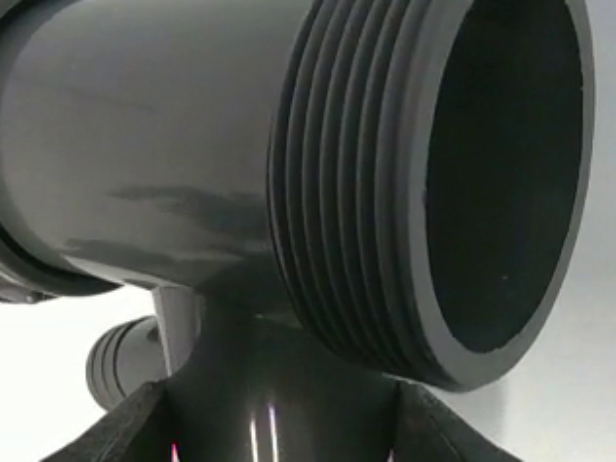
How far into the scene is the spot at pixel (283, 168), counting from the camera? Give it in centimetres. Format: JSON
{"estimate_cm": 9.2}
I want the depth gap: how far behind the spot at pixel (275, 308) is the spot at pixel (129, 373)? Give it in centimetres. Format: JSON
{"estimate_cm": 5.5}
What depth would a depth sensor at the camera report for the spot at pixel (609, 227)? Give it in centimetres. Format: JSON
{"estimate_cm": 15.4}
Give the depth of the spot at pixel (84, 92) relative to the camera. Give it in centimetres. Format: JSON
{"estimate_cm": 11.2}
which of the spot at pixel (388, 213) and the spot at pixel (572, 349) does the camera see from farther away
Format: JSON
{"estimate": "spot at pixel (572, 349)"}
